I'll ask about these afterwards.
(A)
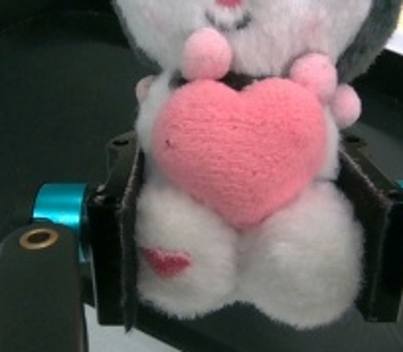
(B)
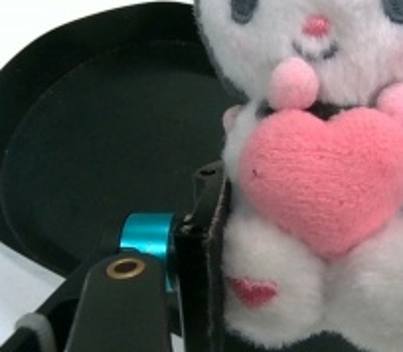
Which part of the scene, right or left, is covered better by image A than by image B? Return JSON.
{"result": "right"}
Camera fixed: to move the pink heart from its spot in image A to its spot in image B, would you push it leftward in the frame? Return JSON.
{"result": "no"}
